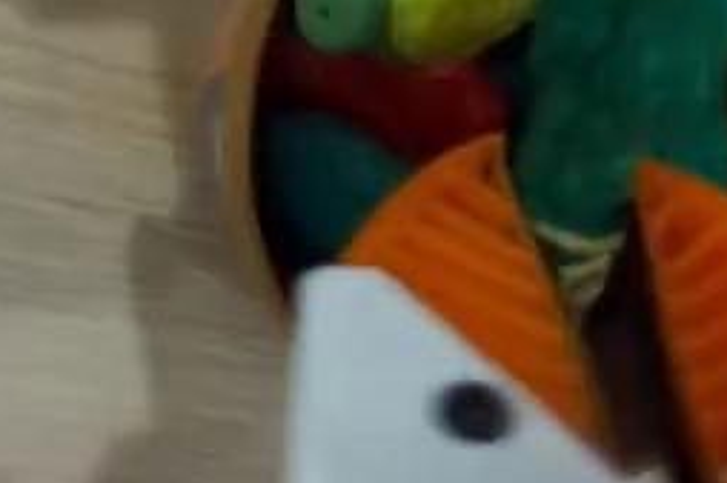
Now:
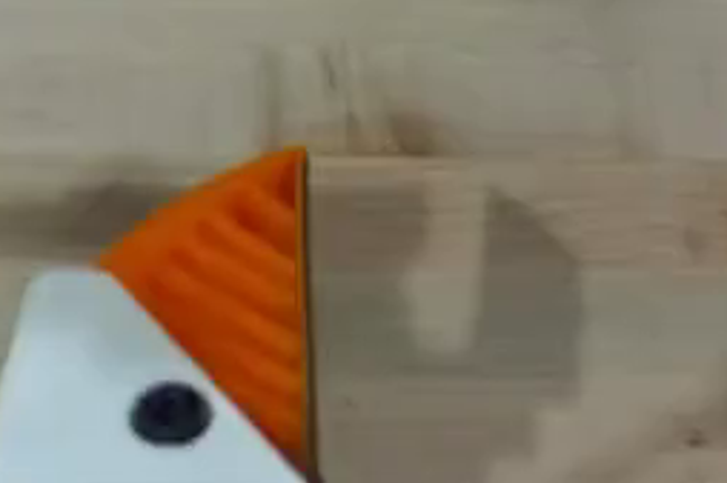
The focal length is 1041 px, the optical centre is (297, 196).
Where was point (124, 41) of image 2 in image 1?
out of view
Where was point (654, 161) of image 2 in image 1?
out of view
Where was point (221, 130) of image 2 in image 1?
out of view
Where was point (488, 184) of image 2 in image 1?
out of view
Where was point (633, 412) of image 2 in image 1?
out of view
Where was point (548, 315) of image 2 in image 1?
out of view
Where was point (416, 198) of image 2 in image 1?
out of view
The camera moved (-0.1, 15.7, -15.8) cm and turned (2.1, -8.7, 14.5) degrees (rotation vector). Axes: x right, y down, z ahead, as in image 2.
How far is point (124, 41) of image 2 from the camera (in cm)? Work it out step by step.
Match in image 1: out of view, so can't triangulate
Depth ≈ 42.7 cm
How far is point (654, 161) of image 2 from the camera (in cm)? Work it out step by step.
Match in image 1: out of view, so can't triangulate
Depth ≈ 44.9 cm
